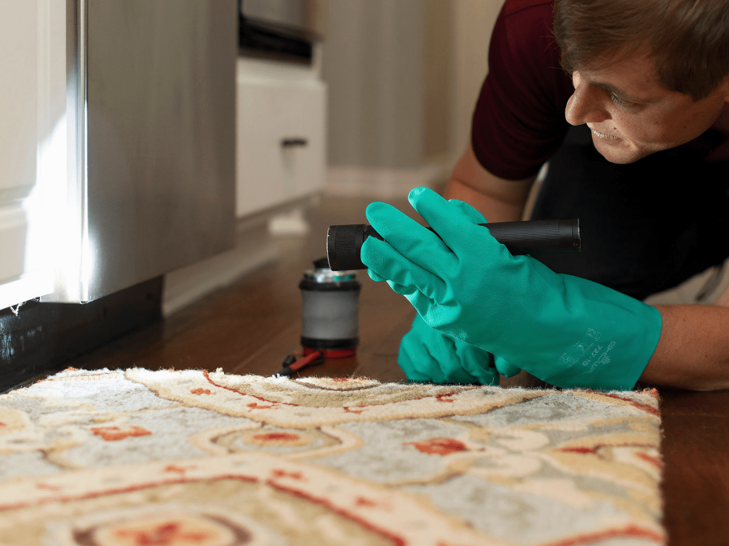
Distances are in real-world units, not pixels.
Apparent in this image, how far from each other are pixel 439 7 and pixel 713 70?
3.85 meters

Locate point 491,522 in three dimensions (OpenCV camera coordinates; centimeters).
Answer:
(8, 16, 51)

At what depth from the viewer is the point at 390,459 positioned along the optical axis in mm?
631

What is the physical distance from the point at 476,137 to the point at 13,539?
32.2 inches

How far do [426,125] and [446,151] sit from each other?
500mm

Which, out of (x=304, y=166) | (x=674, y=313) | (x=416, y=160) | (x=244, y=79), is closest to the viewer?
(x=674, y=313)

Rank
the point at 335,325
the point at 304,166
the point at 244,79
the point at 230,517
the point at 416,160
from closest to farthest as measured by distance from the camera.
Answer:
1. the point at 230,517
2. the point at 335,325
3. the point at 244,79
4. the point at 304,166
5. the point at 416,160

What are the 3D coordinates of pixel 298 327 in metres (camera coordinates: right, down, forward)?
(-0.11, 0.09, 1.30)

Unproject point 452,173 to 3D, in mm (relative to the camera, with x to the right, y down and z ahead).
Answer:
(127, -144, 1159)

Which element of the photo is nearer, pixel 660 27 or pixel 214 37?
pixel 660 27

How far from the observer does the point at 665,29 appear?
26.4 inches

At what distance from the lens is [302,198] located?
2134 millimetres

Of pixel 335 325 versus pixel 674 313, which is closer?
pixel 674 313

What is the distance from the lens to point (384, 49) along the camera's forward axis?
13.3 feet

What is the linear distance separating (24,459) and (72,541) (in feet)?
0.54

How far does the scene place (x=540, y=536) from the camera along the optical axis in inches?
19.5

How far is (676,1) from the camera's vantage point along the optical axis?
662 millimetres

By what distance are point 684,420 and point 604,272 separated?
0.49 metres

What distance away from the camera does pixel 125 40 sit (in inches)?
39.3

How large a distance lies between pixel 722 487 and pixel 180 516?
44 centimetres

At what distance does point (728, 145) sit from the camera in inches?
36.0

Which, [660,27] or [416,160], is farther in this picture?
[416,160]

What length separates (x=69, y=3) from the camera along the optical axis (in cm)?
88
